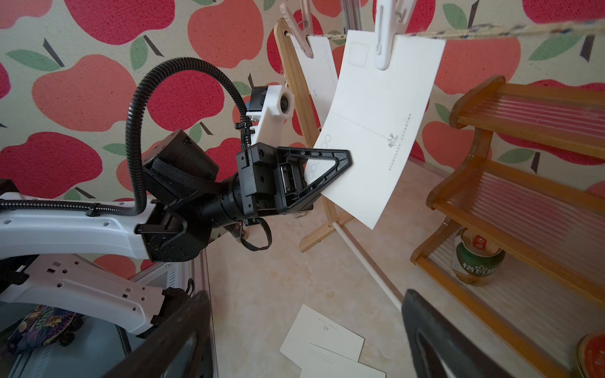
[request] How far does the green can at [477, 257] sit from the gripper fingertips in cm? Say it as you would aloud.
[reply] Thirty-six centimetres
